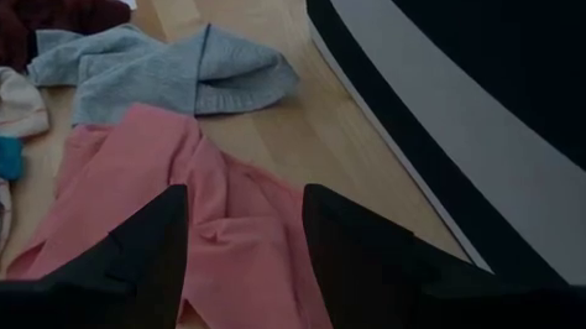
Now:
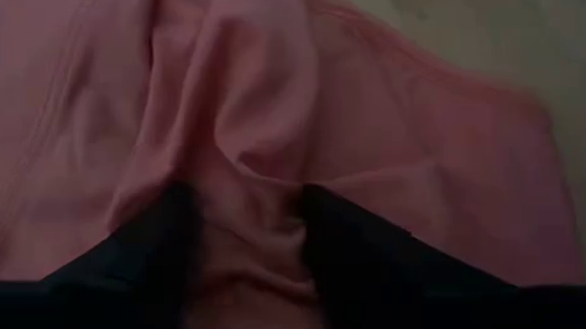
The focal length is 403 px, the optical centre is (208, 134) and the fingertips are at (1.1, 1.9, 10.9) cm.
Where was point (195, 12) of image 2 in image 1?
[183, 169]
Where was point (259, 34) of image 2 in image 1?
[201, 173]
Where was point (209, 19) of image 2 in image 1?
[187, 170]
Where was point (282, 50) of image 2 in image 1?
[211, 178]
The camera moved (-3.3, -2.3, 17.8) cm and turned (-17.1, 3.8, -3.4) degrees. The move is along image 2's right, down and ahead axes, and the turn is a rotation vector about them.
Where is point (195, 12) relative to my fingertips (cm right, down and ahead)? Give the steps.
In image 1: (183, 169)
Lens distortion: small
With the camera's turn undone = (183, 169) rotated by (17.1, -3.8, 3.4) degrees = (157, 45)
Shift in x = 157 - 195 = -38 px
Pixels from centre = 157 - 208 = -51 px
Depth = (focal length · move right - pixels from centre · move ahead) / shift = (403 · (-3.3) - (-51) · 17.8) / (-38) = (-1329.9 - (-907.8)) / (-38) = -422.1 / (-38) = 11.1 cm
Right of the camera = (x - centre x) · depth / focal length = (195 - 208) · 11.1 / 403 = -0.4 cm
Down from the camera = (y - centre y) · depth / focal length = (12 - 134) · 11.1 / 403 = -3.4 cm
Offset = (right, down, depth) - fingertips = (-0.4, -3.4, 11.1) - (1.1, 1.9, 10.9) = (-1.5, -5.3, 0.2) cm
Between the fingers? no
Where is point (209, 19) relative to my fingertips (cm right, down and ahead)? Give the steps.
In image 1: (187, 170)
Lens distortion: small
With the camera's turn undone = (187, 170) rotated by (17.1, -3.8, 3.4) degrees = (161, 46)
Shift in x = 161 - 209 = -48 px
Pixels from centre = 161 - 208 = -47 px
Depth = (focal length · move right - pixels from centre · move ahead) / shift = (403 · (-3.3) - (-47) · 17.8) / (-48) = (-1329.9 - (-836.6)) / (-48) = -493.3 / (-48) = 10.3 cm
Right of the camera = (x - centre x) · depth / focal length = (209 - 208) · 10.3 / 403 = 0.0 cm
Down from the camera = (y - centre y) · depth / focal length = (19 - 134) · 10.3 / 403 = -2.9 cm
Offset = (right, down, depth) - fingertips = (0.0, -2.9, 10.3) - (1.1, 1.9, 10.9) = (-1.1, -4.8, -0.6) cm
Between the fingers? no
